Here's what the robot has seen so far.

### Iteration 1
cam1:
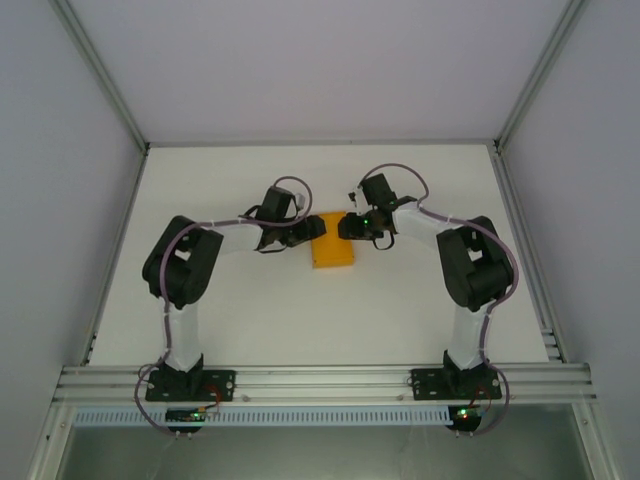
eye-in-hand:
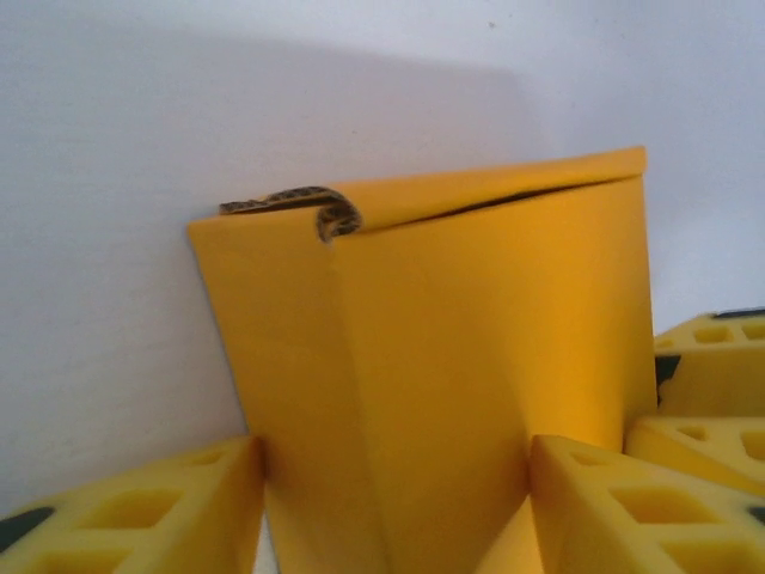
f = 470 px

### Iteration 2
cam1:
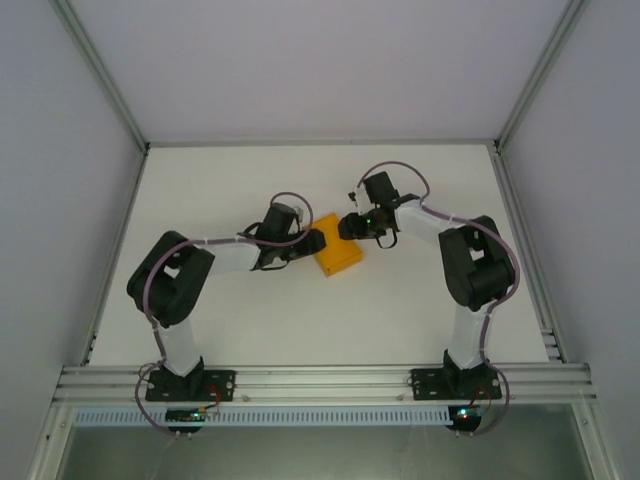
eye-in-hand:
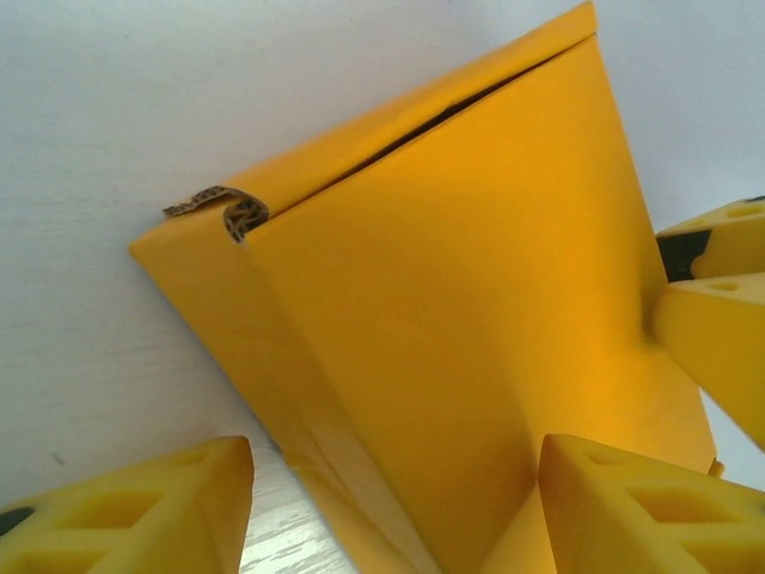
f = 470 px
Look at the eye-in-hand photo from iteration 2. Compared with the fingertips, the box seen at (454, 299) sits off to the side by 1.2 cm to the right.
